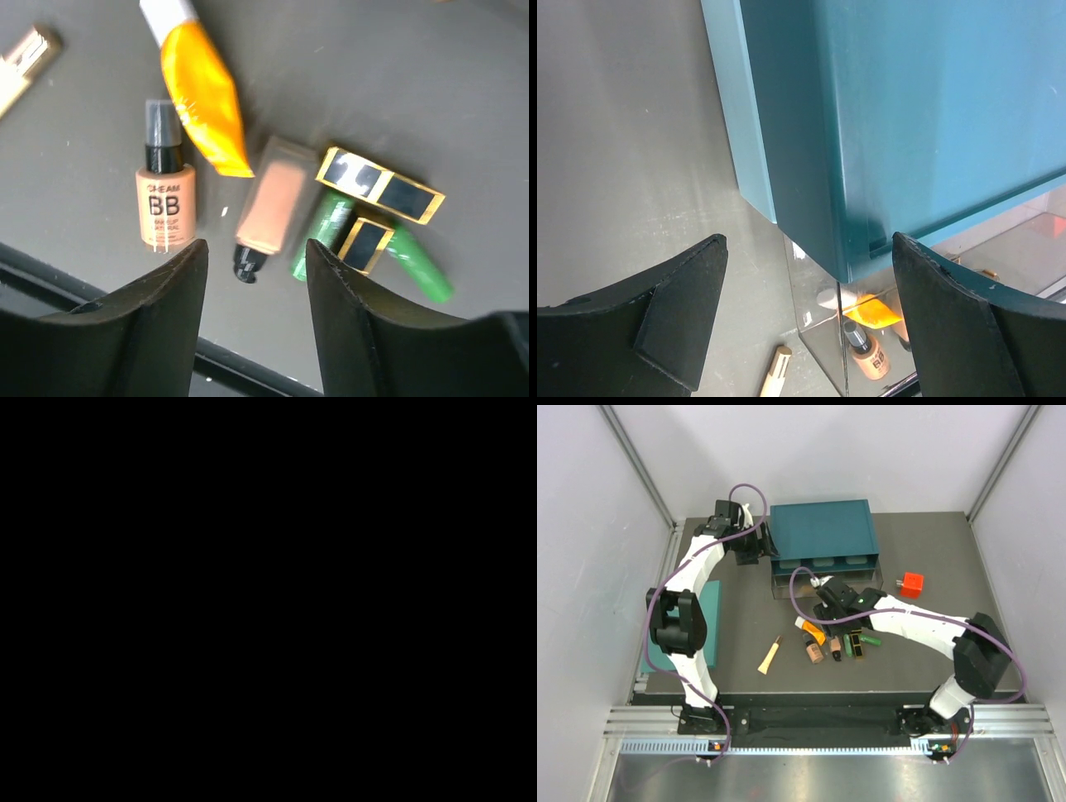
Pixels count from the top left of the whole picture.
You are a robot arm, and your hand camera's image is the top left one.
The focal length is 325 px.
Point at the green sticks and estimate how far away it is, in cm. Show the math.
Pixel: (418, 265)
Edge pixels: (408, 274), (428, 256)
Apparent size = sqrt((428 - 408)^2 + (274 - 256)^2) = 27 px
True size ≈ 1.8 cm
Distance = focal length * true size / apparent size = 325 * 1.8 / 27 = 21.7 cm
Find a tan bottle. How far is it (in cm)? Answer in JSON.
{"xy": [273, 199], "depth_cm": 19.8}
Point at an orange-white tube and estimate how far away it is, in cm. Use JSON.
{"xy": [202, 103], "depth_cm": 18.2}
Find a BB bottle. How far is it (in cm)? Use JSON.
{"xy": [166, 202], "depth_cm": 19.9}
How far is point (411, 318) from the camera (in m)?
0.064
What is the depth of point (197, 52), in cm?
17.4
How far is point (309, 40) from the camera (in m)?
0.191
